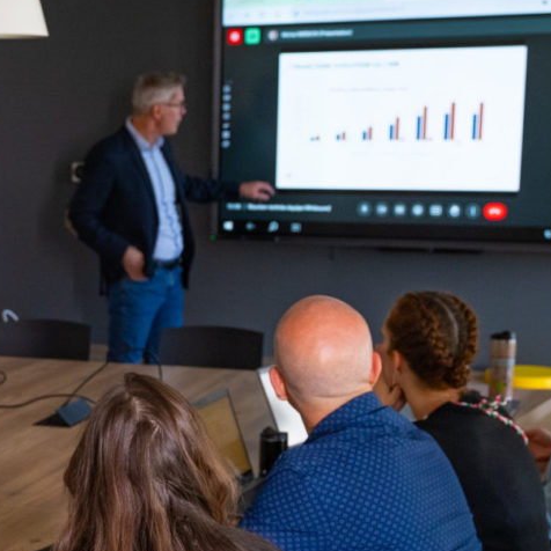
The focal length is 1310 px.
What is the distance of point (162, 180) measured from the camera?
5968 millimetres

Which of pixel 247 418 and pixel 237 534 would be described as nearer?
pixel 237 534

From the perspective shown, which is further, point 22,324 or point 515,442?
point 22,324

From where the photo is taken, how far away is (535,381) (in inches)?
200

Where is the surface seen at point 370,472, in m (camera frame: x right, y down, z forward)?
(0.16, 0.33, 2.19)

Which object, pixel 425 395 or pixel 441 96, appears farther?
pixel 441 96

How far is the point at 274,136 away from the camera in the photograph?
20.3 ft

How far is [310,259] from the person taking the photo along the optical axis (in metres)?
6.32

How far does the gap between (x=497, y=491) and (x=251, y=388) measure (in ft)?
6.11

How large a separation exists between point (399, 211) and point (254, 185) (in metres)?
0.69

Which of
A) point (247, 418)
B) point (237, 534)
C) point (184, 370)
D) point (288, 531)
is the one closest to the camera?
point (237, 534)

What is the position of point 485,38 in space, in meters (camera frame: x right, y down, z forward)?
(0.90, -1.02, 5.84)

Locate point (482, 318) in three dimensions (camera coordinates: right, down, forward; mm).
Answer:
(943, 202, 6064)

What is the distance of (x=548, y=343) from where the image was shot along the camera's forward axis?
5.96 meters

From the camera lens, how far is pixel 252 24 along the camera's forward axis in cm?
618

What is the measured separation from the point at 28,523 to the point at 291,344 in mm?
788

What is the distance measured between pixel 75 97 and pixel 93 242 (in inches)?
45.8

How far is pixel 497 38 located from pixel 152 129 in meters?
1.55

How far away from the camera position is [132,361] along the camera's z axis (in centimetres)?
588

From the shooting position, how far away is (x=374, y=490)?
7.17 feet

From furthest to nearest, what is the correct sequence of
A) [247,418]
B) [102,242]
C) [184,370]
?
[102,242] > [184,370] > [247,418]

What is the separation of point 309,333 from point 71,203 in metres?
3.80

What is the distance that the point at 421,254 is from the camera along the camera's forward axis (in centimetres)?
611
